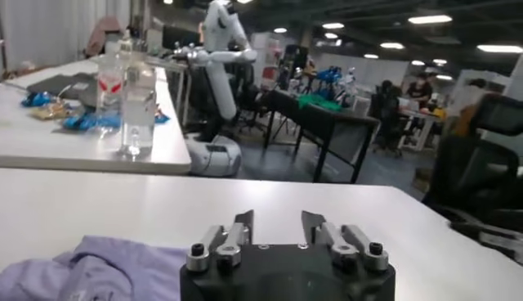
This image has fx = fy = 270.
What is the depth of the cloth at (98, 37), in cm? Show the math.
Physical size ~ 66.0 cm
Edge pixels: (86, 51), (116, 18)
Size in pixels = sqrt((116 - 86)**2 + (51 - 18)**2) = 45 px
Distance = focal length * physical size / size in pixels = 270 * 66.0 / 45 = 396.0 cm
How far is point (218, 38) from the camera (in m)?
2.032
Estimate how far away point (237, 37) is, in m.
1.946
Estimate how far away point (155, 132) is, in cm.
78.9
